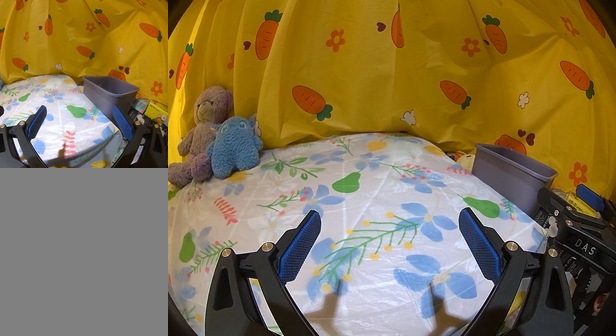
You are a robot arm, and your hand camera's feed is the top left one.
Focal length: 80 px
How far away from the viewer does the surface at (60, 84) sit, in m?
0.472m
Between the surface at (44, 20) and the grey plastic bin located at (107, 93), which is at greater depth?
the surface at (44, 20)
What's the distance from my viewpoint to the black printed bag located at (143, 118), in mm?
326mm
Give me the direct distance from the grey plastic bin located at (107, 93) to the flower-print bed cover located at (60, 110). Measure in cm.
18.3cm
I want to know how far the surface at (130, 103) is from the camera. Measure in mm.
335mm
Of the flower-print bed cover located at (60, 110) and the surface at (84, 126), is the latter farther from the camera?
no
